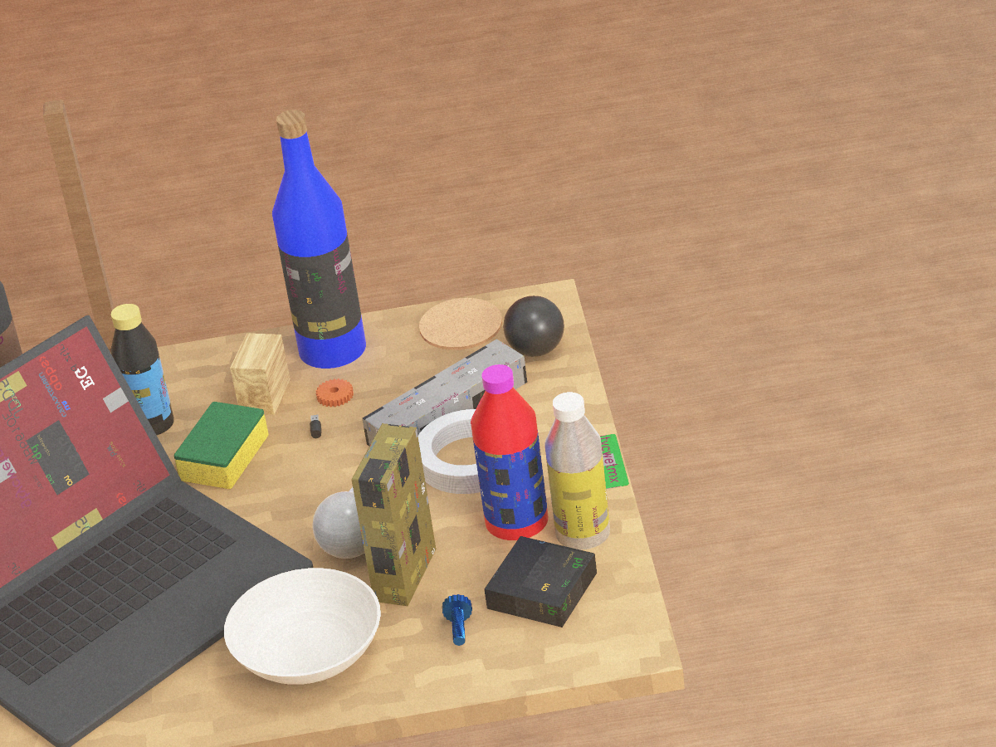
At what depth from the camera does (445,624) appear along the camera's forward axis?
2.410m

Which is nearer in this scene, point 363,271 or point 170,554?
point 170,554

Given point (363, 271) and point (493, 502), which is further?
point (363, 271)

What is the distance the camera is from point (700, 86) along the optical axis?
14.954 ft

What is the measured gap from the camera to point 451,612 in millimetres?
2397

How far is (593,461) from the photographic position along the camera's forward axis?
241.7 cm

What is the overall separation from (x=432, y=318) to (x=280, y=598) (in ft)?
1.617

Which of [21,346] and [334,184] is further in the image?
[334,184]

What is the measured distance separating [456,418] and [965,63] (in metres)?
2.183

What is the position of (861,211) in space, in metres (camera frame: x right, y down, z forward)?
(0.609, -0.271, 4.182)

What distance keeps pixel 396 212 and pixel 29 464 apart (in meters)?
1.870

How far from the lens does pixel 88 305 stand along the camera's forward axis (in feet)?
13.798

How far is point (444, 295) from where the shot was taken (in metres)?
4.116

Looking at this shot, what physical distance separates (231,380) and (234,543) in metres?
0.293

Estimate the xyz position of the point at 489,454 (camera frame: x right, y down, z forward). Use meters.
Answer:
(-0.008, 0.079, 2.436)

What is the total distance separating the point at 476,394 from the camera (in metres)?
2.655

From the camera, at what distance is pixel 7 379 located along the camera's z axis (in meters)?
2.517
